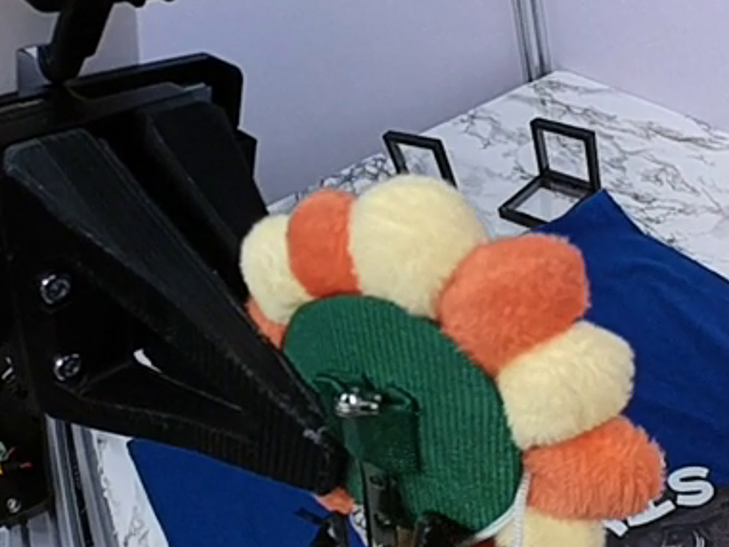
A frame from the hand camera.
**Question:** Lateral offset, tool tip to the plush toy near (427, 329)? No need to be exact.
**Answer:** 6 millimetres right

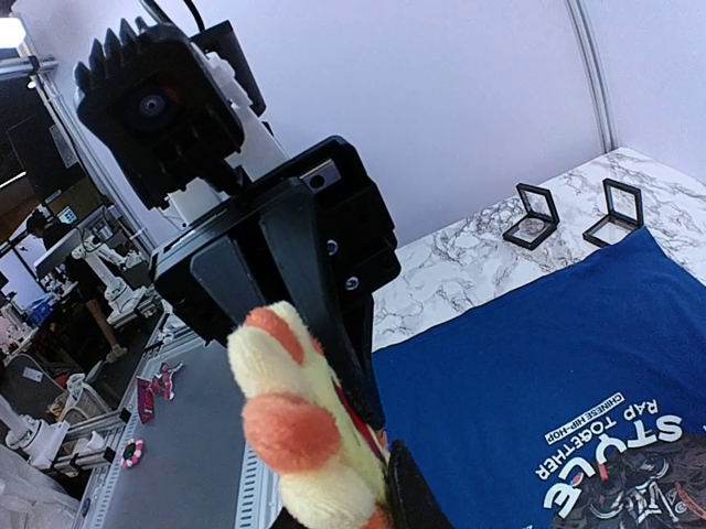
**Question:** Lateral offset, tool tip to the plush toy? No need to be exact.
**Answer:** 9 millimetres left

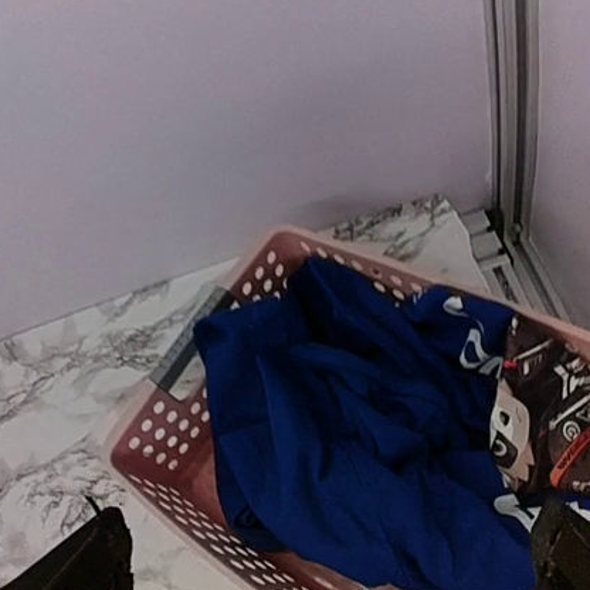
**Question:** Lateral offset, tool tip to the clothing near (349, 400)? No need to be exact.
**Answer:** 13 millimetres right

